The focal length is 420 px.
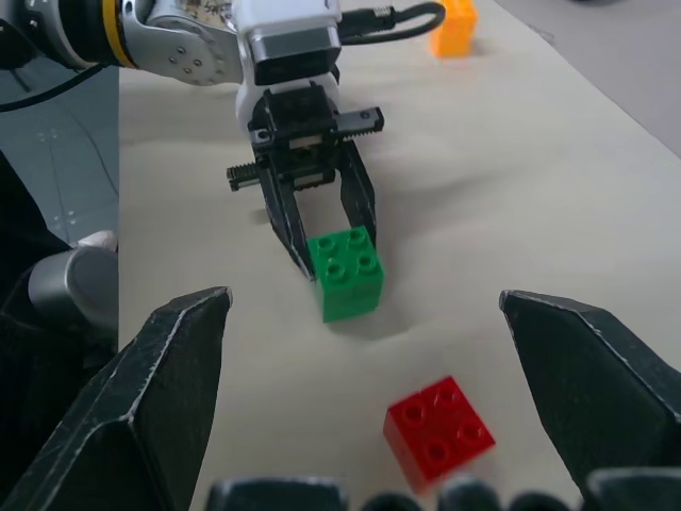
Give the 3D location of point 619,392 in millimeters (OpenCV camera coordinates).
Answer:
(44, 21, 65)

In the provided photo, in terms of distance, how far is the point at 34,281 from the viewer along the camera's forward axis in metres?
0.339

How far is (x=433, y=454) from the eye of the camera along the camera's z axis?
0.157 meters

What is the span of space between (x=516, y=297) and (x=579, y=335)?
0.023 m

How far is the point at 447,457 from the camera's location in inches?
6.08

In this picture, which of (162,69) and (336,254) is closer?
(336,254)

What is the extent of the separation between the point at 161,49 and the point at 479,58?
0.262 metres

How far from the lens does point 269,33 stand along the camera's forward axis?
18.5 cm

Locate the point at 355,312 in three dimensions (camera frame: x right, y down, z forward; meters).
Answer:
(0.010, 0.029, 0.217)

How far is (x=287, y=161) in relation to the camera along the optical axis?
22.5 centimetres

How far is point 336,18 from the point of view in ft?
0.635

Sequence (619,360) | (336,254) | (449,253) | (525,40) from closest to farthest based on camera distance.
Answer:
(619,360)
(336,254)
(449,253)
(525,40)

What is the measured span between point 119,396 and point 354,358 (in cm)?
15.8

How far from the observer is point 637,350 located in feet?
0.218

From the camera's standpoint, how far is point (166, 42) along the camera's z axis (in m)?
0.257

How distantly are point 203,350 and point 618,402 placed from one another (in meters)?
0.071

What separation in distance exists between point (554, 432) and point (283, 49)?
17.8 centimetres

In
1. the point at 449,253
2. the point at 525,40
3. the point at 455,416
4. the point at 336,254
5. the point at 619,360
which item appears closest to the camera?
the point at 619,360

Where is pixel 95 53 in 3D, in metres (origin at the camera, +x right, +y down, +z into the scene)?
(-0.158, -0.133, 0.274)

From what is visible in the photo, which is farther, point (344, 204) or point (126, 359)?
point (344, 204)

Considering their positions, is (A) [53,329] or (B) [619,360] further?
(A) [53,329]

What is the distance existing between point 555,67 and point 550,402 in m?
0.367

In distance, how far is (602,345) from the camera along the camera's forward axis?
0.225ft
